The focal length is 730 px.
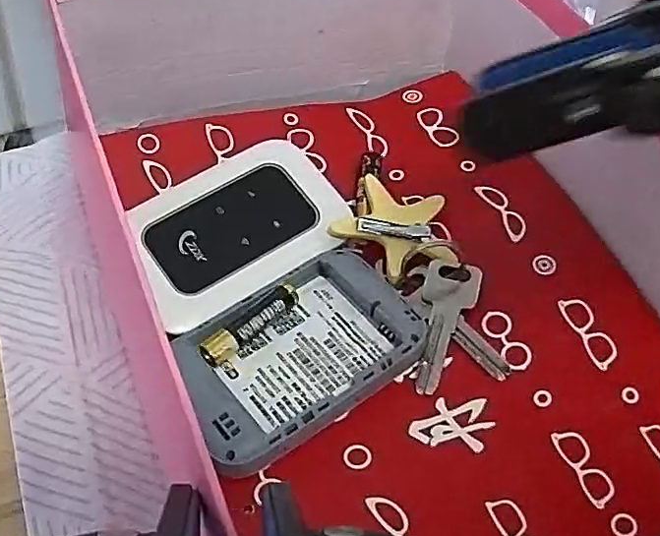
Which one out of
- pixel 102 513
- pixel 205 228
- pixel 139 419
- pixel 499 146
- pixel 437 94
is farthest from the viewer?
pixel 437 94

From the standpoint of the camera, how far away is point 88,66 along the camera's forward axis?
29.9cm

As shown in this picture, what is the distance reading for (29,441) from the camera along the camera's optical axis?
0.811 ft

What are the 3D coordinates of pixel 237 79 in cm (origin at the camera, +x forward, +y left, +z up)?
(33.8, 4.2, 9.0)

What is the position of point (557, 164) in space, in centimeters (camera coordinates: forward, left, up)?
(33.1, -10.7, 4.9)

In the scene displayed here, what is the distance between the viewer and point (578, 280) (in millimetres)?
302

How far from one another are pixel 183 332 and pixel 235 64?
5.28 inches

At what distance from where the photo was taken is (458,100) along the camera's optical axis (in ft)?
1.217

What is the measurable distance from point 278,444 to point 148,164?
143mm

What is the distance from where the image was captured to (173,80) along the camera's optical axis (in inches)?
12.75

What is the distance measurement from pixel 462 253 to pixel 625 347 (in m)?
0.079

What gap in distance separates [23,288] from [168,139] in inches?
3.75

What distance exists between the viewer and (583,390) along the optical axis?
10.62 inches

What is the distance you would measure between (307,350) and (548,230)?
12.5 centimetres

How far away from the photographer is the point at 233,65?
0.332 metres

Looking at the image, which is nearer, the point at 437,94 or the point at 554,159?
the point at 554,159

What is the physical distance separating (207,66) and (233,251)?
9.3cm

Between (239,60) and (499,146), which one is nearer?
(499,146)

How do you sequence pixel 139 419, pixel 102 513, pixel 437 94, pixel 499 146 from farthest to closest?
pixel 437 94
pixel 139 419
pixel 102 513
pixel 499 146

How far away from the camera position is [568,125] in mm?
165

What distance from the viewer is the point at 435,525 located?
0.775 feet

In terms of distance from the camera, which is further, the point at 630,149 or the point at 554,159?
the point at 554,159

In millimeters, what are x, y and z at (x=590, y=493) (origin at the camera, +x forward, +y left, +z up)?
(243, -95, -78)
